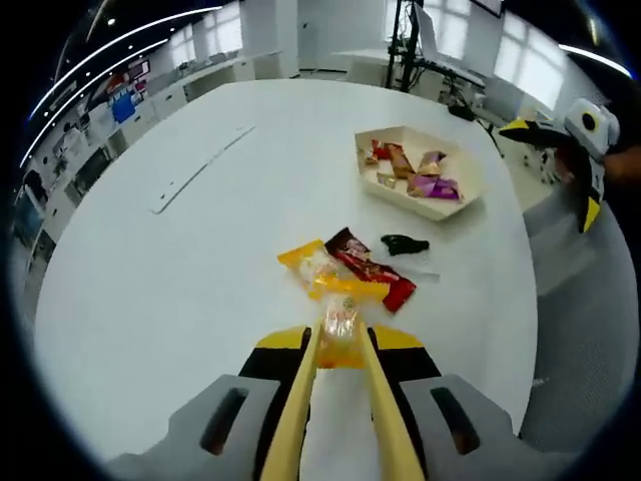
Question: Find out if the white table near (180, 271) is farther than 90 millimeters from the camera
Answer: Yes

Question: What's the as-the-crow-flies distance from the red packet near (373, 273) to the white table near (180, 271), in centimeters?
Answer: Going straight from the red packet near (373, 273) to the white table near (180, 271) covers 22 centimeters.

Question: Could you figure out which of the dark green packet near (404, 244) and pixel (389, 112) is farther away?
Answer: In terms of distance to the camera, between the dark green packet near (404, 244) and pixel (389, 112) the larger belongs to pixel (389, 112).

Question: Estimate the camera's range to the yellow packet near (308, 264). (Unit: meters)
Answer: From the viewpoint of this photo, the yellow packet near (308, 264) is 0.20 meters away.

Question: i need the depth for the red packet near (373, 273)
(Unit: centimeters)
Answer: From the viewpoint of this photo, the red packet near (373, 273) is 20 centimeters away.

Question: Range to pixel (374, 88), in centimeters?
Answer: The depth of pixel (374, 88) is 60 centimeters.

